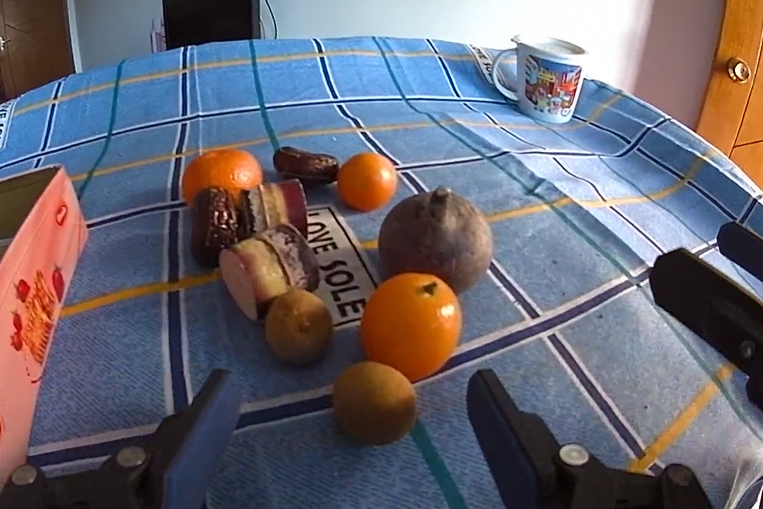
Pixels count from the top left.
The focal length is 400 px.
the small brown fruit @ (374, 401) est. width	0.026 metres
sensor-to-small brown fruit @ (374, 401) distance	0.114 metres
lens-to-big purple-brown round fruit @ (436, 240) distance	0.151 metres
closer to camera (the blue checked tablecloth @ (591, 231) vs the printed mug @ (549, 77))	the blue checked tablecloth
